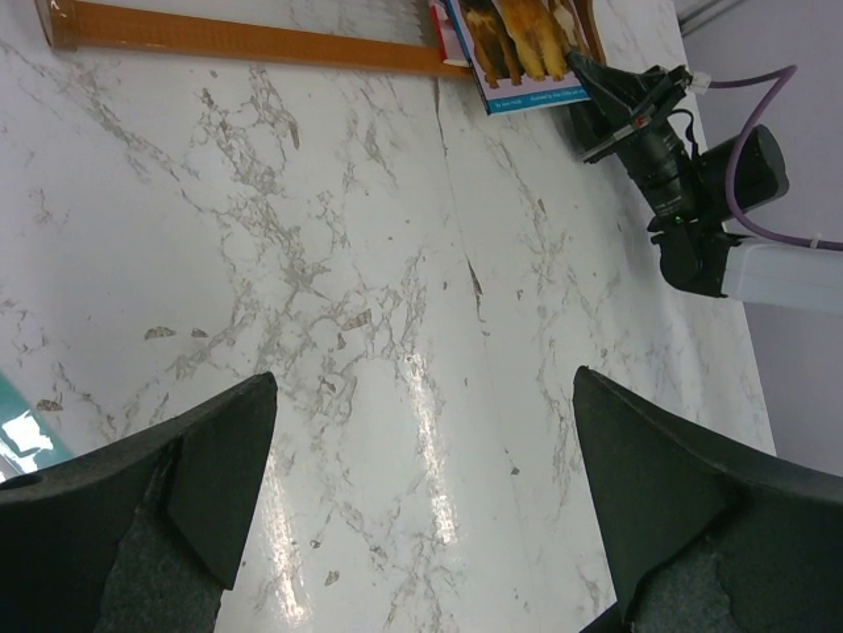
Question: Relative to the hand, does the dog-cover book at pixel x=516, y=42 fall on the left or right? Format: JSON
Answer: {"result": "right"}

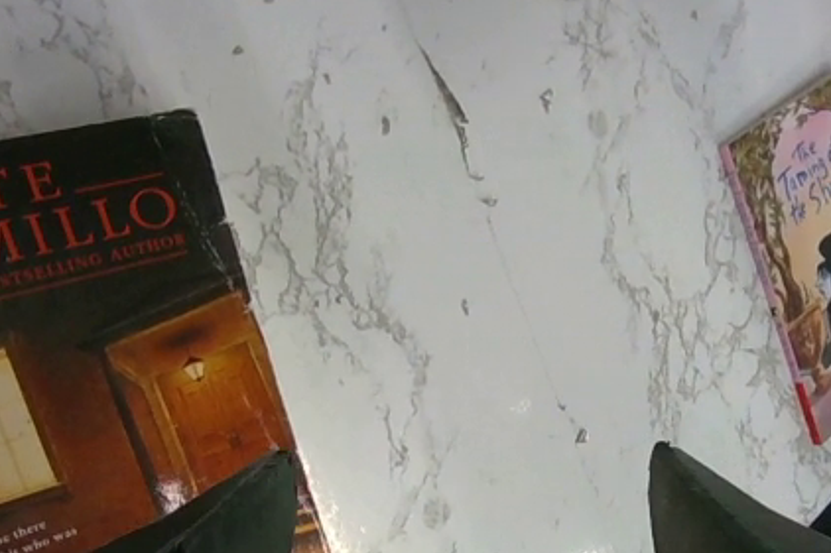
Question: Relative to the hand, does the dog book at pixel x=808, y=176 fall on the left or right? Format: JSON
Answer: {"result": "right"}

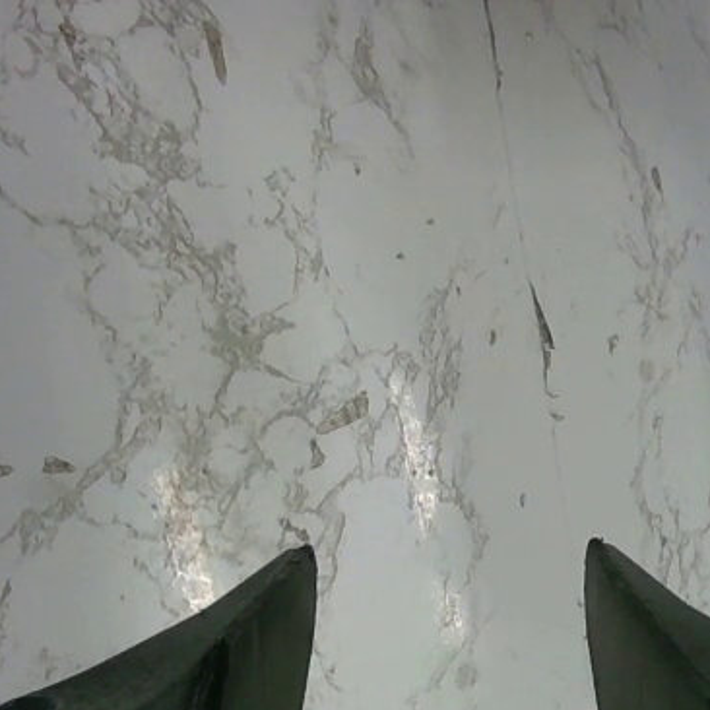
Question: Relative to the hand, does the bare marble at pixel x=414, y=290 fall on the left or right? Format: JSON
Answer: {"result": "left"}

